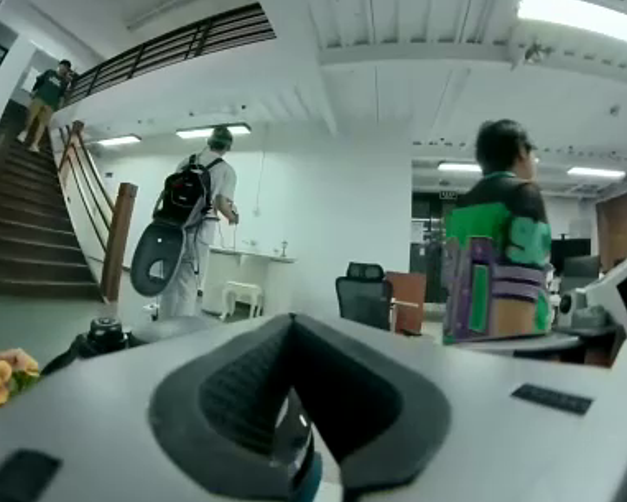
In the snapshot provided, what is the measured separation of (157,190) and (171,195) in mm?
2704

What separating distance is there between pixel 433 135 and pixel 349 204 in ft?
5.330

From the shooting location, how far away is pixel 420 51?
1499mm

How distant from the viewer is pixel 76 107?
8.610 feet

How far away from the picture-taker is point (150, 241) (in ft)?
4.530

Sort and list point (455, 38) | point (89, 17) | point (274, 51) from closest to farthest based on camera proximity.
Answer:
point (455, 38) < point (274, 51) < point (89, 17)

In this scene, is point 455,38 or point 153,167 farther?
point 153,167

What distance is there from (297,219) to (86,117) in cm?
381.4

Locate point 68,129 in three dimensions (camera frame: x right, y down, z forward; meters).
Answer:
(-4.111, -1.829, 2.650)

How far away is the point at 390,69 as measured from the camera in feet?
6.207

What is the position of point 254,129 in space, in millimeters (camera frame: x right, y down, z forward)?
(-841, -1731, 3182)

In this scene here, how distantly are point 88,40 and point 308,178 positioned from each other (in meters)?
6.200

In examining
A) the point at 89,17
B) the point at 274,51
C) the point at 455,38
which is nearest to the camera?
the point at 455,38

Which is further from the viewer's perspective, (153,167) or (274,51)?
(153,167)

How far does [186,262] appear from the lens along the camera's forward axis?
1494 mm

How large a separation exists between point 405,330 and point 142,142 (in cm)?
500.0

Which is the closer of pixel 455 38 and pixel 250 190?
pixel 455 38

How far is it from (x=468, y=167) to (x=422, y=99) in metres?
1.233

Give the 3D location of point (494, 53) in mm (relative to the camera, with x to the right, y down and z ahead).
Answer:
(1520, -1470, 1365)

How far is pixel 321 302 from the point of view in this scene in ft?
9.628

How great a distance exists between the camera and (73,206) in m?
2.548

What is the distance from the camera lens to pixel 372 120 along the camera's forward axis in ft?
9.353

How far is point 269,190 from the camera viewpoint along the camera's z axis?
3102 millimetres
